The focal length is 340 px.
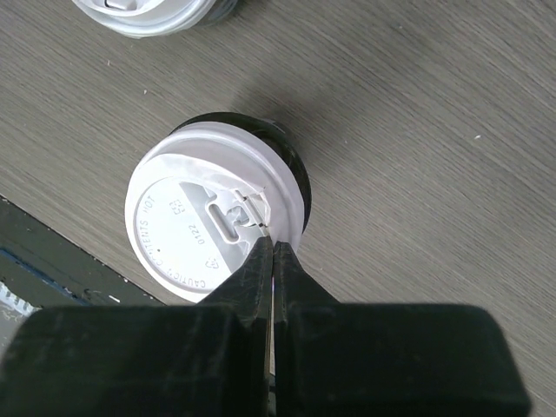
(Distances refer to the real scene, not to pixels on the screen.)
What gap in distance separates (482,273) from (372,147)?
13.9 cm

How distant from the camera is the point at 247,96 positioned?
254mm

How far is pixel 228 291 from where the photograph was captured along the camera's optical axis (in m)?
0.088

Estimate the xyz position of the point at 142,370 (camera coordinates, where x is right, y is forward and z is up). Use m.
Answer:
(-0.012, 0.030, -0.015)

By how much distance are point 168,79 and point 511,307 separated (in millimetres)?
333

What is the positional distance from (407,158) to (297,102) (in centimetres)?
9.1

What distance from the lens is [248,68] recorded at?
0.246m

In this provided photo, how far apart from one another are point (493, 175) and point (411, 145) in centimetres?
6.3

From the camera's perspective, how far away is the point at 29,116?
29.0cm

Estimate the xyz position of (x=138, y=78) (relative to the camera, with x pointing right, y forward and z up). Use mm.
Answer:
(-109, 262, 100)

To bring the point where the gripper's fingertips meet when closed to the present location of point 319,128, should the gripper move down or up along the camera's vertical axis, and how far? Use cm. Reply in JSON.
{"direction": "up", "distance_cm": 7.8}

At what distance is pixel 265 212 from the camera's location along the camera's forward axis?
0.137 m

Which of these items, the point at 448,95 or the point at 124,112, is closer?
the point at 448,95

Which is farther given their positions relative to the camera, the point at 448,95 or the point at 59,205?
the point at 59,205

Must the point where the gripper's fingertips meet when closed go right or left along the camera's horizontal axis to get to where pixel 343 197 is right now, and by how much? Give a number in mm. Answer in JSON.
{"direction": "right", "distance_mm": 54}

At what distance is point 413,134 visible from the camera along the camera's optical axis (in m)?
0.244

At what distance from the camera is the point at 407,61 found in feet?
0.747

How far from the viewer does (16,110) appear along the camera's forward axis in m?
0.289

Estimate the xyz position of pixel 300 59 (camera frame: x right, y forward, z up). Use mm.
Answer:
(15, 238, 105)

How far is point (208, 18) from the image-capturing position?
190 millimetres

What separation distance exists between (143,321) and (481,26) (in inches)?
10.32

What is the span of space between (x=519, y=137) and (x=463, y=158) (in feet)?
0.122

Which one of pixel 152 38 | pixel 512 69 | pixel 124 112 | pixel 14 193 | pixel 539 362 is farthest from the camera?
pixel 14 193

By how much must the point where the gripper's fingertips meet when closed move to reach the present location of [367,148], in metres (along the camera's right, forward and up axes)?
(0.068, 0.104, 0.062)

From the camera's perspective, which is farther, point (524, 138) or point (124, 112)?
point (124, 112)

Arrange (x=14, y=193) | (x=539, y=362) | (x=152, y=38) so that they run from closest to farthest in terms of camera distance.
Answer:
1. (x=152, y=38)
2. (x=539, y=362)
3. (x=14, y=193)

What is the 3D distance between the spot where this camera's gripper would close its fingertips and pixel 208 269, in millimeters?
35
